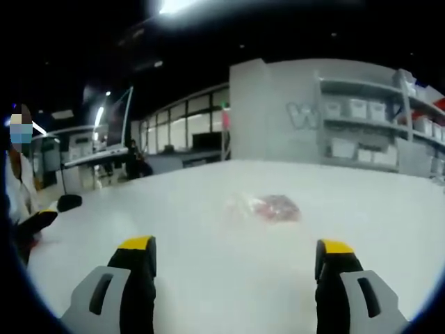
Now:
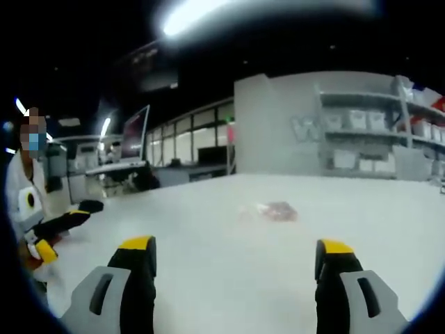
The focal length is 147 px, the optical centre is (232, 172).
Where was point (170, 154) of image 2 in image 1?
[164, 141]
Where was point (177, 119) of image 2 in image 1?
[171, 105]
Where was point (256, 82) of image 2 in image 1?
[252, 67]
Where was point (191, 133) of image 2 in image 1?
[186, 119]
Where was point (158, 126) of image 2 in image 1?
[153, 113]
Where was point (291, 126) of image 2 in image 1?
[288, 112]
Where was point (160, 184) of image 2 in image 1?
[152, 171]
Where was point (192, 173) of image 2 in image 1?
[186, 160]
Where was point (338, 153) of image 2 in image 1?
[336, 142]
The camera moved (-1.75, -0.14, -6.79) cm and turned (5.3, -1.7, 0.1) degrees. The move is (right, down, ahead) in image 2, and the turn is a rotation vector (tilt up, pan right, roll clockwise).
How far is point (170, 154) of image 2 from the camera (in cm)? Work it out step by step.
Same point in image 1: (164, 141)
Lens distortion: too large to triangulate
Depth ≈ 492.1 cm
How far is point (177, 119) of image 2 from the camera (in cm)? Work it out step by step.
Same point in image 1: (171, 105)
Lens distortion: too large to triangulate
Depth ≈ 463.8 cm
